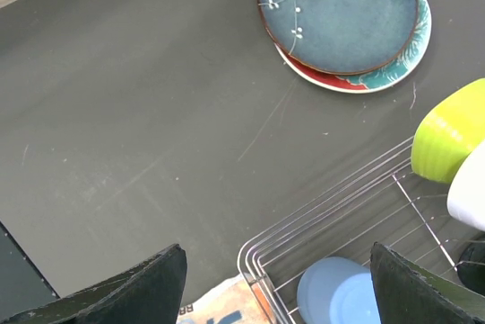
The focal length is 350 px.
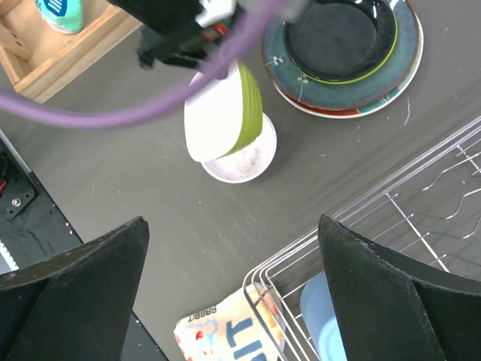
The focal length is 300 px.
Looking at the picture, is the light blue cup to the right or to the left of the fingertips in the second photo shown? right
